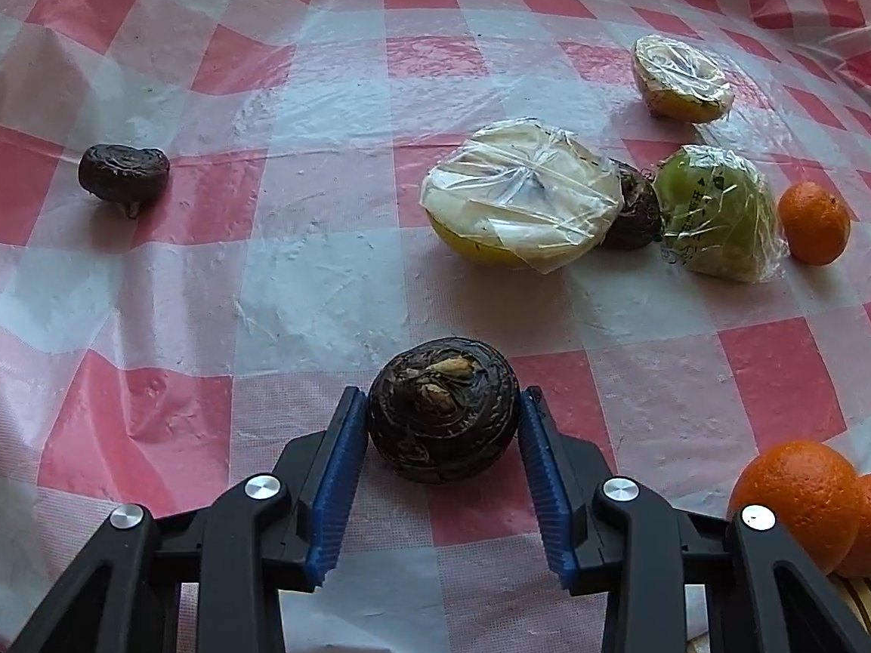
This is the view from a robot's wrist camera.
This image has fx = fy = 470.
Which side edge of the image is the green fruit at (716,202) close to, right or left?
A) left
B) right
B)
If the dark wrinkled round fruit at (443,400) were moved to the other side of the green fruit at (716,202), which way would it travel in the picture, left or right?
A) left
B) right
B)
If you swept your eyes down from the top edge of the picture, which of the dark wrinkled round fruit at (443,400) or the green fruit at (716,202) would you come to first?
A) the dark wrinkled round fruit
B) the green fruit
B)
